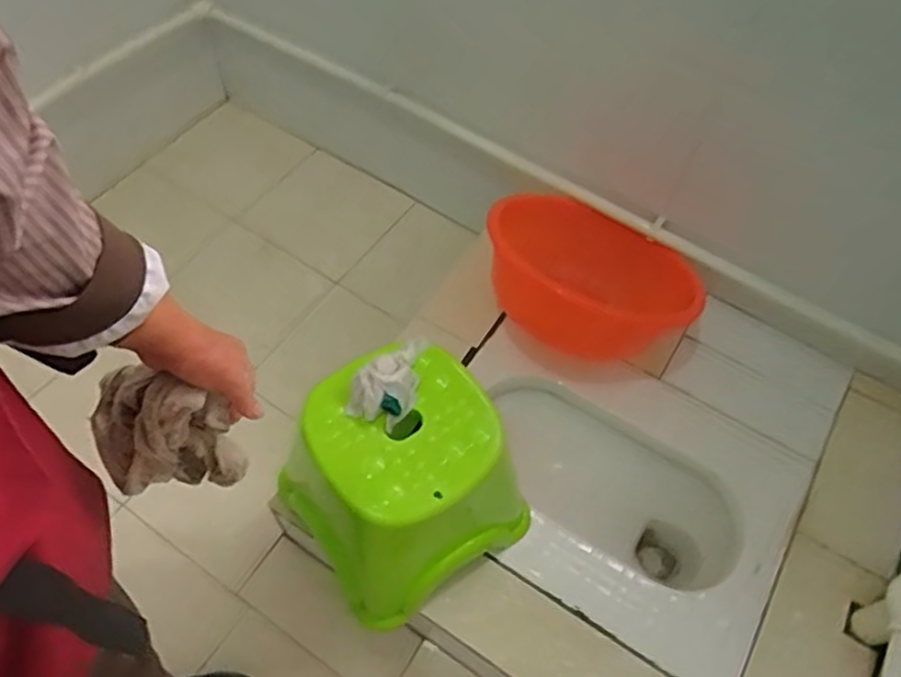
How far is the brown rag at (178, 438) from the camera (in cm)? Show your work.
Opposite edges: (89, 421), (235, 421)
Real span ≈ 12.9 cm
Apparent span = 235 - 89 = 146 px
Focal length ≈ 680 px
Distance from the camera = focal length * real span / apparent span = 680 * 12.9 / 146 = 60.1 cm
